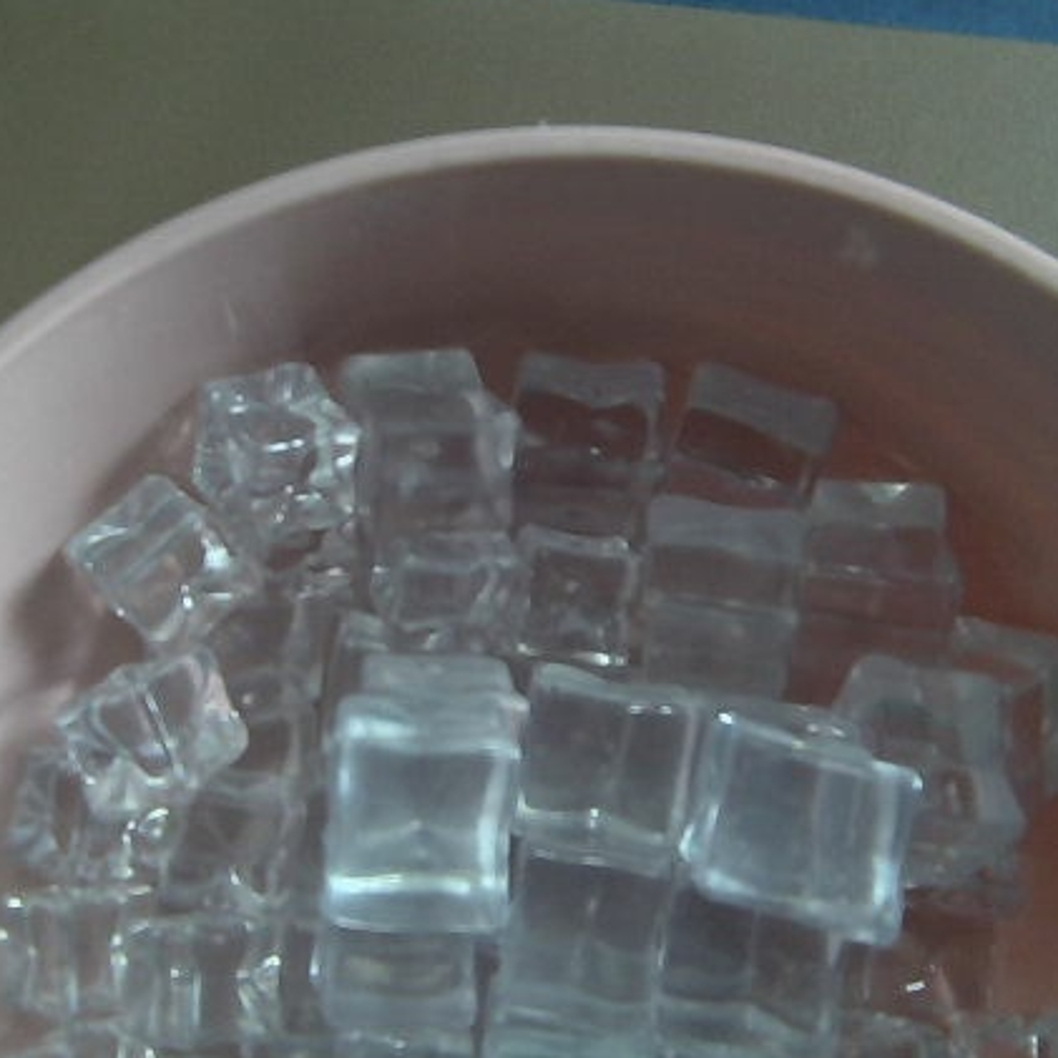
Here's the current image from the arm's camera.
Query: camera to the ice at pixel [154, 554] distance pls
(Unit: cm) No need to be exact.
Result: 17 centimetres
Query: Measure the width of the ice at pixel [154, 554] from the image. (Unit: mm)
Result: 20 millimetres
